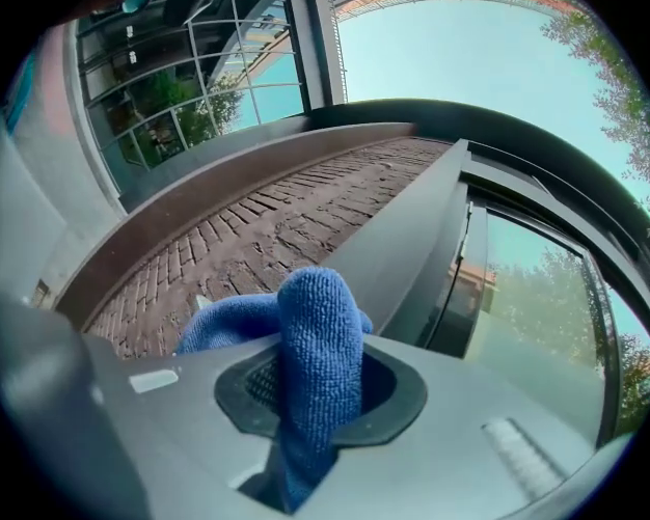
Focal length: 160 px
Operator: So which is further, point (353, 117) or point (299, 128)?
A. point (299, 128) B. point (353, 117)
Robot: A
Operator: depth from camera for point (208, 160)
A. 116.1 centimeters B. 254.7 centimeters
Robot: B
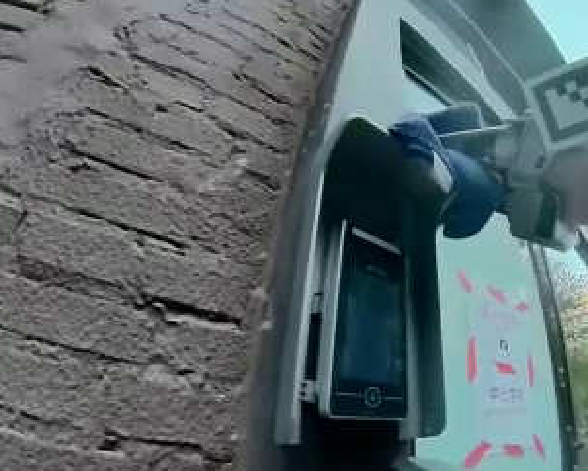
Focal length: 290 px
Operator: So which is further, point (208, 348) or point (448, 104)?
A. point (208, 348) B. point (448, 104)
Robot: B
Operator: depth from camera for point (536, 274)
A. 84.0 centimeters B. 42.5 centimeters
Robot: A
